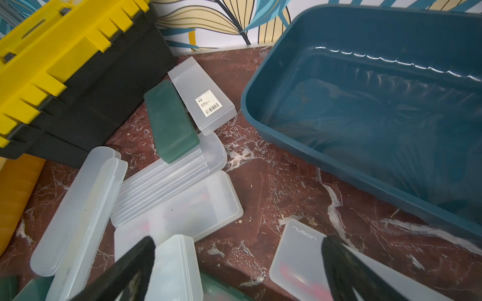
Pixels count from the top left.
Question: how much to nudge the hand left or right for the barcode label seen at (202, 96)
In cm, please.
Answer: Left by 6.7 centimeters.

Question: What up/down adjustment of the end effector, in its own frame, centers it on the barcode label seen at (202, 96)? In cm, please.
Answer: Up by 2.8 centimeters.

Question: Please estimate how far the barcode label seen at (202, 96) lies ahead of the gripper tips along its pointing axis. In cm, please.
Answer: Approximately 26.1 centimeters.

